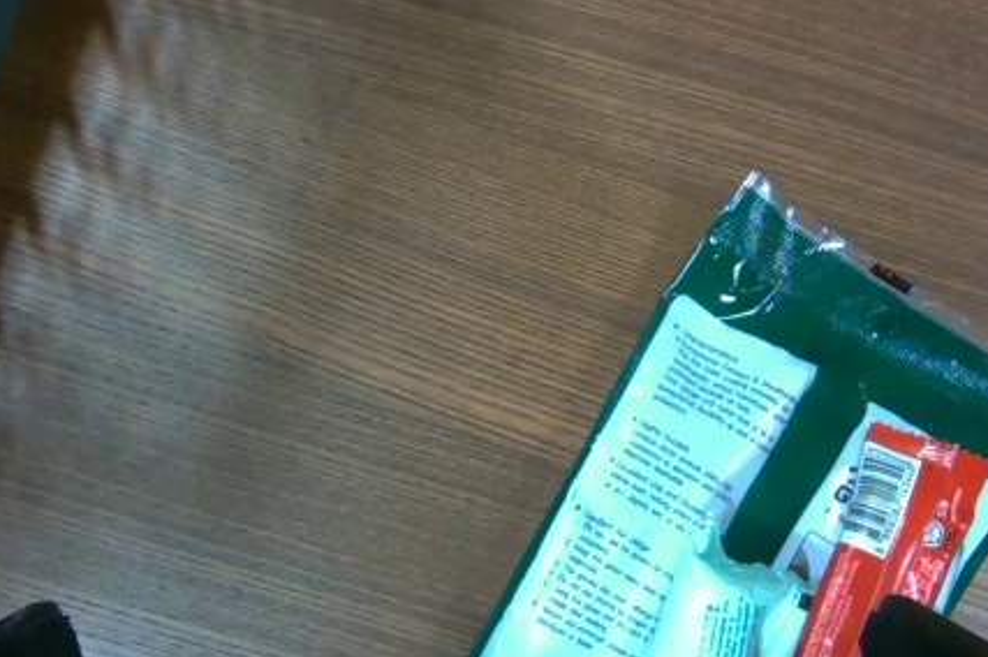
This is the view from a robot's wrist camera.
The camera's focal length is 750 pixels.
For alignment with the green packet at column 801, row 350, would you move the gripper left or right?
That's right.
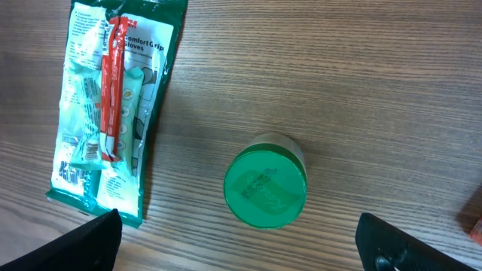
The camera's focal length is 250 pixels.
For alignment with the barcode at column 93, row 146, would you move the gripper left or right?
That's left.
